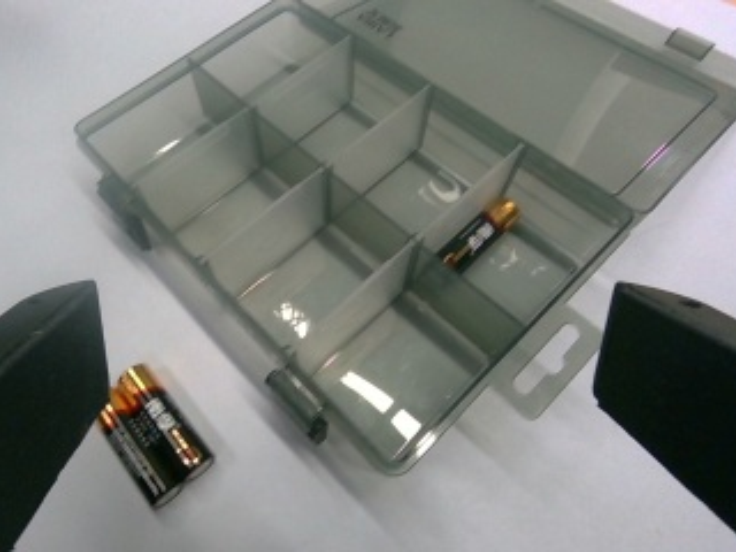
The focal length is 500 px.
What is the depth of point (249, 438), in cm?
19.7
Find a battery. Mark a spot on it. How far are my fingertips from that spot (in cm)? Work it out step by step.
Where the fingertips would meet: pixel (339, 304), depth ~ 11.2 cm
Battery: pixel (192, 456), depth ~ 18.4 cm
Ahead = object depth - fingertip depth = 18.4 - 11.2 = 7.2 cm
Right of the fingertips ~ -4.9 cm
Down from the fingertips ~ 6.0 cm
Straight-line distance = sqrt(ahead**2 + right**2 + down**2) = sqrt(7.2**2 + (-4.9)**2 + 6.0**2) = 10.6 cm
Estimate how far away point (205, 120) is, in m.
0.266
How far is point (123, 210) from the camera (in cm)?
21.3
